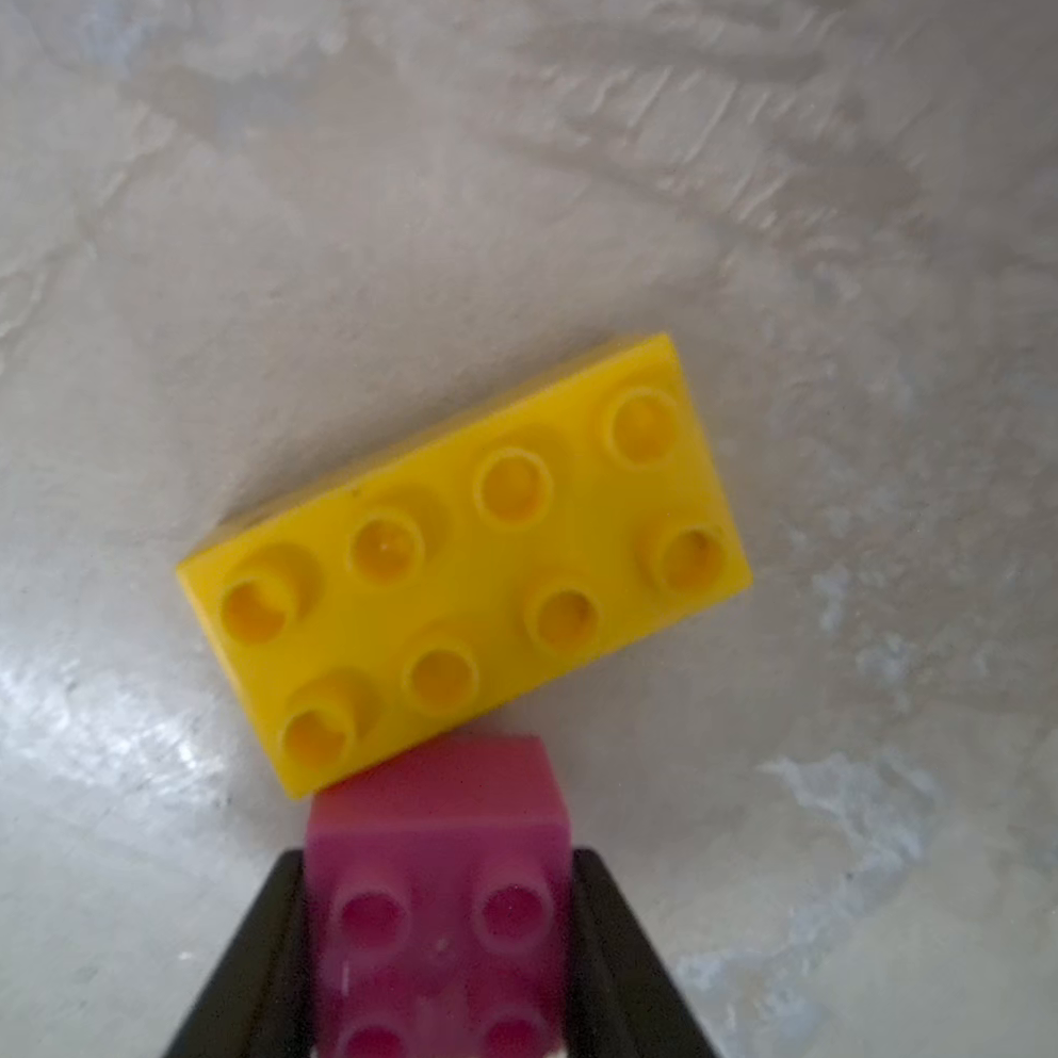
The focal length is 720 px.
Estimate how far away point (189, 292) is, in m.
0.098
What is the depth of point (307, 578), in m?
0.086
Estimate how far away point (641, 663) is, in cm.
11.3
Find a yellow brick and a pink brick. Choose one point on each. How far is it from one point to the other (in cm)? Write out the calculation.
Yellow brick: pixel (530, 537), depth ~ 8.7 cm
Pink brick: pixel (437, 839), depth ~ 8.4 cm
Gap in the image plane ~ 3.4 cm
Depth gap = 8.7 - 8.4 = 0.3 cm
Straight-line distance = sqrt(gap in the image plane**2 + depth gap**2) = sqrt(3.4**2 + 0.3**2) = 3.4 cm
